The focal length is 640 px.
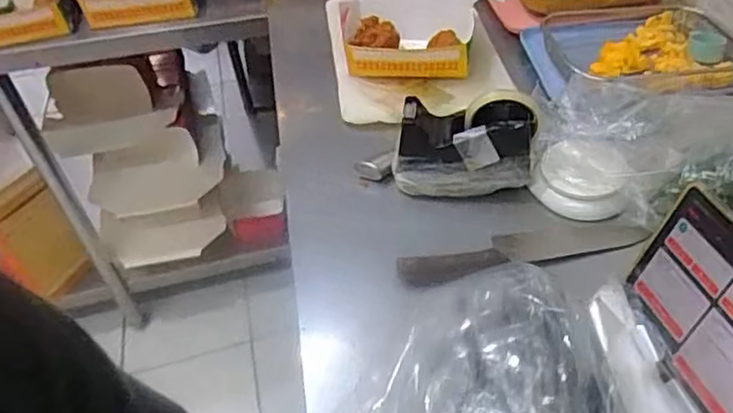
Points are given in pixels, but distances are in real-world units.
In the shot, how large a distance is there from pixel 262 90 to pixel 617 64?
1513mm

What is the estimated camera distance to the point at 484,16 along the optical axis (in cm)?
104.2

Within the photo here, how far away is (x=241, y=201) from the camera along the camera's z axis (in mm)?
1814

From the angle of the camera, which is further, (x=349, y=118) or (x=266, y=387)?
(x=266, y=387)

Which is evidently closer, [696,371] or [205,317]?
[696,371]

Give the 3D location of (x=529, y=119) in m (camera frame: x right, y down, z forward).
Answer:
(0.187, -0.099, 0.705)

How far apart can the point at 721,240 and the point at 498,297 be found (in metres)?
0.213

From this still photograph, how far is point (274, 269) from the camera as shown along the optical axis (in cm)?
192.2

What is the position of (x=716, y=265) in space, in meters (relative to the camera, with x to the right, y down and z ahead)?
(0.304, 0.052, 0.514)

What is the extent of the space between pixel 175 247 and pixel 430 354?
4.409 feet

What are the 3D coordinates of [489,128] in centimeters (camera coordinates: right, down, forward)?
(14.2, -9.0, 71.8)

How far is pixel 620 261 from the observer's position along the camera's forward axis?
2.288 ft

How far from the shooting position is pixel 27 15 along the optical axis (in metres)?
1.249

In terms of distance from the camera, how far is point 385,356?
1.964 ft

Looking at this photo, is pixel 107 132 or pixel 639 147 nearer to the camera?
pixel 639 147

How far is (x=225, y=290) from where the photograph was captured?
1.952 meters

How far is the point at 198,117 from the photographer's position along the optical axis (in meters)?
1.797

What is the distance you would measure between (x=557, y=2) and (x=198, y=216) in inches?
44.73

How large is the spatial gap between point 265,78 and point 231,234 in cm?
65.7

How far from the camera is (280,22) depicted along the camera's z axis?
124.8 cm

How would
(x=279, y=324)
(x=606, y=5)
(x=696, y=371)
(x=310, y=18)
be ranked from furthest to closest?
(x=279, y=324)
(x=310, y=18)
(x=606, y=5)
(x=696, y=371)

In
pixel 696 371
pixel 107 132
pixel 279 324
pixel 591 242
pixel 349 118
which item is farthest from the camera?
pixel 279 324

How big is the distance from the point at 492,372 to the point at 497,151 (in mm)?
278
